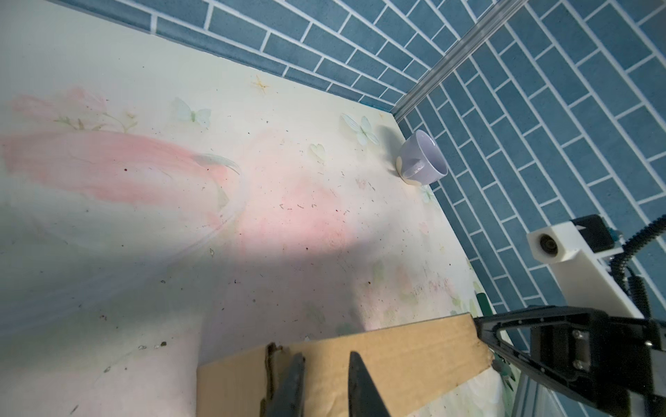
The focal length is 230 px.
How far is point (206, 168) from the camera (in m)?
0.274
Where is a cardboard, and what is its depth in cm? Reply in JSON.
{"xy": [421, 358], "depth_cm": 15.8}
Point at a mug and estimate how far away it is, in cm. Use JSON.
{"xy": [421, 167], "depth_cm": 49.2}
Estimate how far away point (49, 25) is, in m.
0.235
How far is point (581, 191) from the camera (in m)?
0.507
